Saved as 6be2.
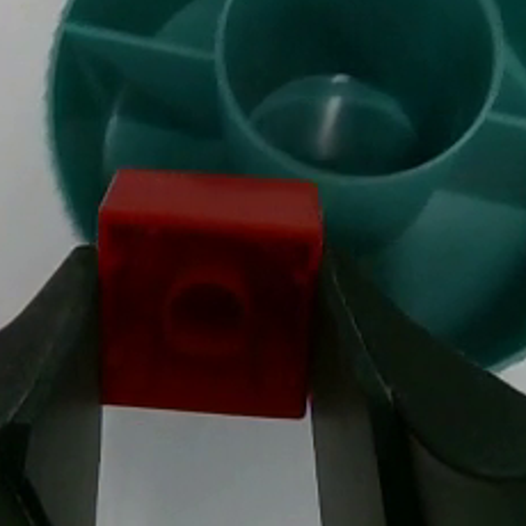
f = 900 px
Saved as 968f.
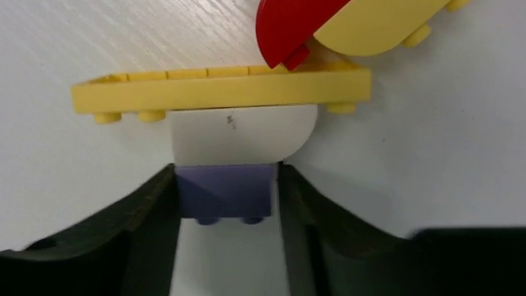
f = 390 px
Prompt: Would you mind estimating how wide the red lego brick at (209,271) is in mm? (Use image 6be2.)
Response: 30

